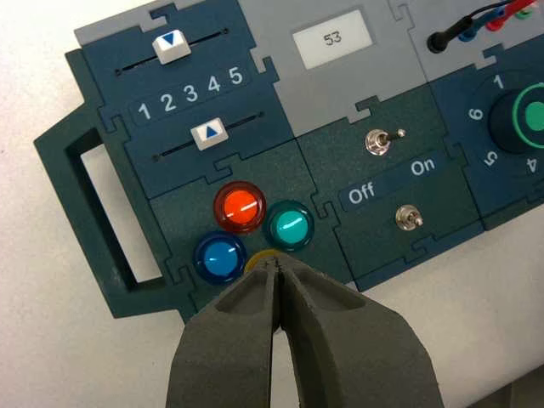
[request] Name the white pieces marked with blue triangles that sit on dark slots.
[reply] slider knobs
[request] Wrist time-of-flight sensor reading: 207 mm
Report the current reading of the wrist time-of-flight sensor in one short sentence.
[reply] The wrist time-of-flight sensor reads 207 mm.
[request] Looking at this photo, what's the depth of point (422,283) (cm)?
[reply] Approximately 34.6 centimetres.
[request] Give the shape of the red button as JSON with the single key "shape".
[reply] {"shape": "round"}
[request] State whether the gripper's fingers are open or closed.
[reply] closed
